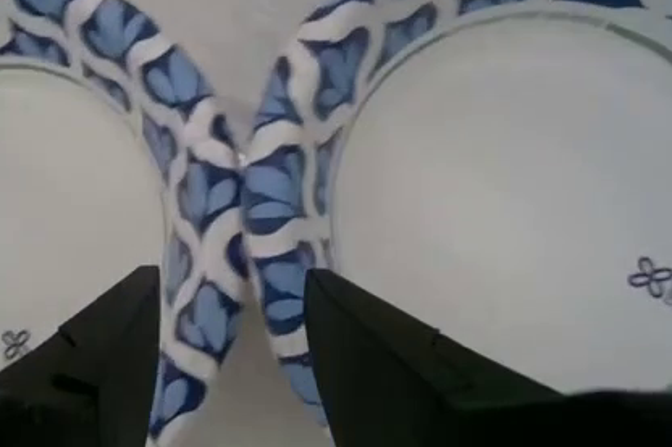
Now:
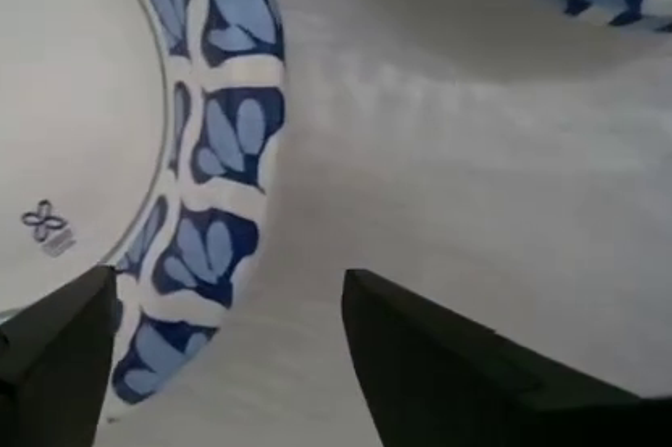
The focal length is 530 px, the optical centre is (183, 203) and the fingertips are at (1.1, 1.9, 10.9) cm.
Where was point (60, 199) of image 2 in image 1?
[35, 340]
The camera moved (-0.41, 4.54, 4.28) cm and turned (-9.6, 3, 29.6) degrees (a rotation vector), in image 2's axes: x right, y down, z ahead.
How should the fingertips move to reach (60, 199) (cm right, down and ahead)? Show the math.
Same point in image 1: (35, 340)
Lens distortion: small
With the camera's turn undone = (35, 340) rotated by (9.6, -3, -29.6) degrees = (75, 313)
Parallax in y = 313 - 199 = 114 px
Pixels from centre = 313 - 203 = 110 px
Depth = (focal length · move down - pixels from centre · move ahead) / parallax = (530 · 4.54 - 110 · 4.28) / 114 = (2406.2 - 470.8) / 114 = 1935.4 / 114 = 17.0 cm
Right of the camera = (x - centre x) · depth / focal length = (60 - 183) · 17.0 / 530 = -3.9 cm
Down from the camera = (y - centre y) · depth / focal length = (199 - 203) · 17.0 / 530 = -0.1 cm
From the fingertips = (right, down, depth) - fingertips = (-3.9, -0.1, 17.0) - (1.1, 1.9, 10.9) = (-5.0, -2.0, 6.1) cm
Between the fingers? no
